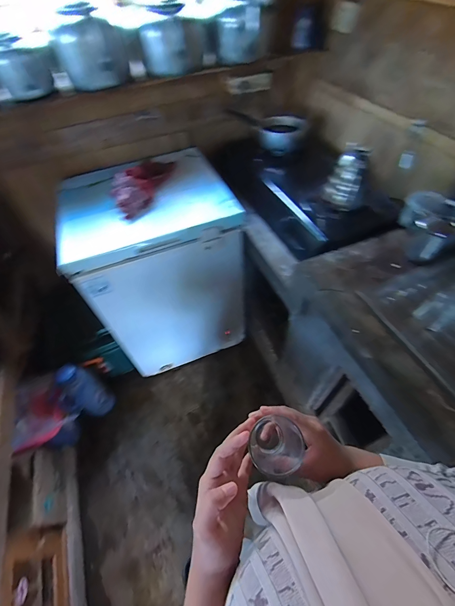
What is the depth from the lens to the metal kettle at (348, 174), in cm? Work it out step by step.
Edges: (354, 144), (339, 211)
Physical size across the view ≈ 20.7 cm
Size in pixels = √((354 - 339)² + (211 - 144)²) = 69 px
Focal length ≈ 280 px
Depth = focal length · physical size / size in pixels = 280 · 20.7 / 69 = 84.0 cm
